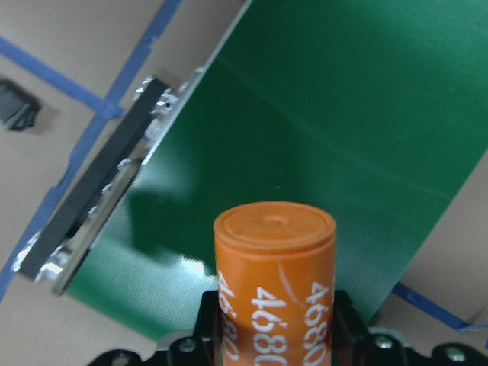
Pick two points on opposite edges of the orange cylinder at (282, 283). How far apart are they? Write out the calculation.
Real span ≈ 4.3 cm
Edges: (219, 283), (333, 283)
Apparent span = 333 − 219 = 114 px
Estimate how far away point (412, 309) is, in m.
0.280
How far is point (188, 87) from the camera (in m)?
0.175
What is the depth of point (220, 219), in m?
0.143
